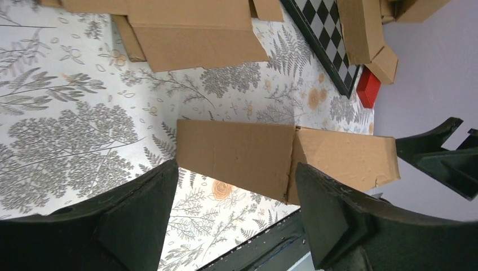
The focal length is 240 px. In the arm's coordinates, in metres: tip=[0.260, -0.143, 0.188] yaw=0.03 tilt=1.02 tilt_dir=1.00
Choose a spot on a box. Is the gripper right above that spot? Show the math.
Box: pixel (248, 154)
Spot straight below the gripper: (133, 143)
Error right in the picture ~ 0.053 m
Error up in the picture ~ -0.003 m
Picture right, in the arm's axes = (cos(yaw), sin(yaw)) = (cos(0.03), sin(0.03)) = (1.000, 0.030)
Picture up, in the arm's axes = (-sin(yaw), cos(yaw)) = (-0.030, 1.000)
Move = error right * picture right + error up * picture up = 0.053 * (1.000, 0.030) + (-0.003) * (-0.030, 1.000) = (0.053, -0.001) m
Target = tip + move = (0.260, -0.143) + (0.053, -0.001) = (0.313, -0.144) m
Length of the move = sqrt(0.053**2 + (-0.001)**2) = 0.053 m
Lined up (within 0.02 m)? 0.053 >= 0.02, so no
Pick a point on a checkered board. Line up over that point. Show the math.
Checkered board: pixel (314, 13)
Spot straight below the gripper: (133, 143)
Error right in the picture ~ 0.334 m
Error up in the picture ~ 0.229 m
Picture right, in the arm's axes = (cos(yaw), sin(yaw)) = (cos(0.03), sin(0.03)) = (1.000, 0.030)
Picture up, in the arm's axes = (-sin(yaw), cos(yaw)) = (-0.030, 1.000)
Move = error right * picture right + error up * picture up = 0.334 * (1.000, 0.030) + 0.229 * (-0.030, 1.000) = (0.327, 0.239) m
Target = tip + move = (0.260, -0.143) + (0.327, 0.239) = (0.587, 0.096) m
Length of the move = sqrt(0.327**2 + 0.239**2) = 0.405 m
Lined up before moving (within 0.02 m)? 0.405 >= 0.02, so no
